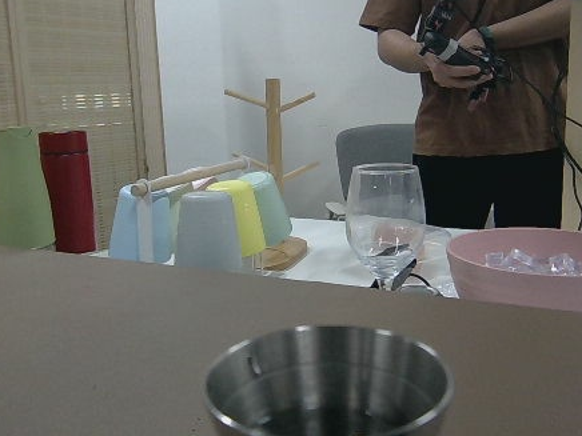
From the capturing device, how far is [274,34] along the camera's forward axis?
100.01 inches

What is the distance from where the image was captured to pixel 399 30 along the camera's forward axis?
1.47 metres

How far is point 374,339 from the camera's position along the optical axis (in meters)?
0.22

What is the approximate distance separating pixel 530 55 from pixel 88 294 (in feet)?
3.85

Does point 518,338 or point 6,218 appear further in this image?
point 6,218

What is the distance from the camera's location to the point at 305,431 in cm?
21.0

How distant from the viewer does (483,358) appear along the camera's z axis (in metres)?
0.39

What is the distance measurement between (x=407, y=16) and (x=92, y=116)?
3.022 ft

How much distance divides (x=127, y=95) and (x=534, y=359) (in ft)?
5.56

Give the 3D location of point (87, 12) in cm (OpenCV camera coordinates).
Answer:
(-56.9, -57.5, 172.0)

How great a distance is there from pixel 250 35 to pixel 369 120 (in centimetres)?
61.7

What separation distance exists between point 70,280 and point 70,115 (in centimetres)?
125.1

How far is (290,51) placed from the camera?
253.1 cm

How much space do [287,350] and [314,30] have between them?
239.0cm

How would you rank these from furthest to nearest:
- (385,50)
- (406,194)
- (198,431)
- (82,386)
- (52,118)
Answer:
(52,118) > (385,50) > (406,194) > (82,386) > (198,431)

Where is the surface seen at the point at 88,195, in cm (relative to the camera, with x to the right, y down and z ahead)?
(-28.1, -3.2, 85.9)

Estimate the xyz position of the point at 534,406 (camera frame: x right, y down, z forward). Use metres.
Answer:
(0.128, 0.099, 0.330)

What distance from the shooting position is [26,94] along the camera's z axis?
5.155ft

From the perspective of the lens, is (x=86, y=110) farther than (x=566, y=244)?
Yes

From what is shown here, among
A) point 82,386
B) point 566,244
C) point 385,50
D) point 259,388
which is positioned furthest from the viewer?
point 385,50

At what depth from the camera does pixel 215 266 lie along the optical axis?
26.45 inches

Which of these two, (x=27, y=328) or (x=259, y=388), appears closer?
(x=259, y=388)

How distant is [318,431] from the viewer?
0.21 metres
